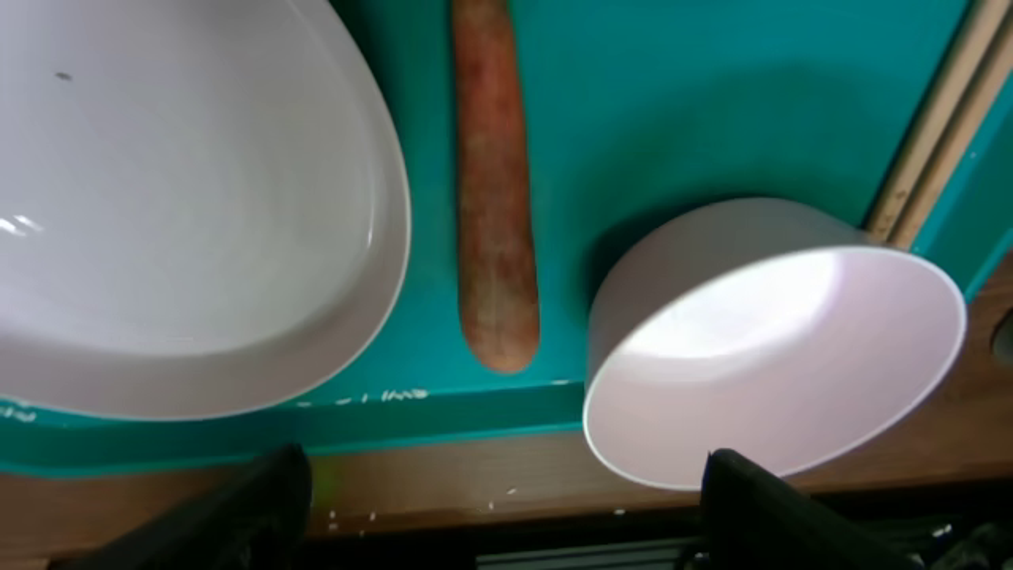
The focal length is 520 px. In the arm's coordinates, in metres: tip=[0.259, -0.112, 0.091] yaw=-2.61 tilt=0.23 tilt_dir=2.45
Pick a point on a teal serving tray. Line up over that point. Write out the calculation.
Teal serving tray: pixel (705, 102)
Spot straight below the gripper: (487, 253)
Error right in the picture ~ 0.065 m
Error up in the picture ~ 0.036 m
Picture right, in the arm's axes = (cos(yaw), sin(yaw)) = (cos(-2.61), sin(-2.61)) = (-0.862, -0.507)
Picture up, in the arm's axes = (-sin(yaw), cos(yaw)) = (0.507, -0.862)
Move = error right * picture right + error up * picture up = 0.065 * (-0.862, -0.507) + 0.036 * (0.507, -0.862) = (-0.038, -0.064) m
New position = tip + move = (0.259, -0.112) + (-0.038, -0.064) = (0.221, -0.176) m
Distance to move = sqrt((-0.038)**2 + (-0.064)**2) = 0.074 m
Already lined up (within 0.02 m)? 0.074 >= 0.02, so no
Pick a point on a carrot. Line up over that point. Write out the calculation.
Carrot: pixel (497, 284)
Spot straight below the gripper: (487, 253)
Error right in the picture ~ 0.002 m
Error up in the picture ~ -0.010 m
Picture right, in the arm's axes = (cos(yaw), sin(yaw)) = (cos(-2.61), sin(-2.61)) = (-0.862, -0.507)
Picture up, in the arm's axes = (-sin(yaw), cos(yaw)) = (0.507, -0.862)
Move = error right * picture right + error up * picture up = 0.002 * (-0.862, -0.507) + (-0.010) * (0.507, -0.862) = (-0.007, 0.008) m
New position = tip + move = (0.259, -0.112) + (-0.007, 0.008) = (0.252, -0.104) m
Distance to move = sqrt((-0.007)**2 + 0.008**2) = 0.011 m
Already lined up (within 0.02 m)? 0.011 < 0.02, so yes
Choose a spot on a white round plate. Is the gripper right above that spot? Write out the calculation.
White round plate: pixel (206, 211)
Spot straight below the gripper: (487, 253)
Error right in the picture ~ -0.085 m
Error up in the picture ~ 0.006 m
Picture right, in the arm's axes = (cos(yaw), sin(yaw)) = (cos(-2.61), sin(-2.61)) = (-0.862, -0.507)
Picture up, in the arm's axes = (-sin(yaw), cos(yaw)) = (0.507, -0.862)
Move = error right * picture right + error up * picture up = -0.085 * (-0.862, -0.507) + 0.006 * (0.507, -0.862) = (0.076, 0.038) m
New position = tip + move = (0.259, -0.112) + (0.076, 0.038) = (0.335, -0.074) m
Distance to move = sqrt(0.076**2 + 0.038**2) = 0.085 m
Lined up (within 0.02 m)? 0.085 >= 0.02, so no
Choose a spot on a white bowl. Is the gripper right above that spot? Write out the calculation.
White bowl: pixel (779, 326)
Spot straight below the gripper: (487, 253)
Error right in the picture ~ 0.121 m
Error up in the picture ~ -0.058 m
Picture right, in the arm's axes = (cos(yaw), sin(yaw)) = (cos(-2.61), sin(-2.61)) = (-0.862, -0.507)
Picture up, in the arm's axes = (-sin(yaw), cos(yaw)) = (0.507, -0.862)
Move = error right * picture right + error up * picture up = 0.121 * (-0.862, -0.507) + (-0.058) * (0.507, -0.862) = (-0.134, -0.011) m
New position = tip + move = (0.259, -0.112) + (-0.134, -0.011) = (0.125, -0.123) m
Distance to move = sqrt((-0.134)**2 + (-0.011)**2) = 0.134 m
Lined up (within 0.02 m)? 0.134 >= 0.02, so no
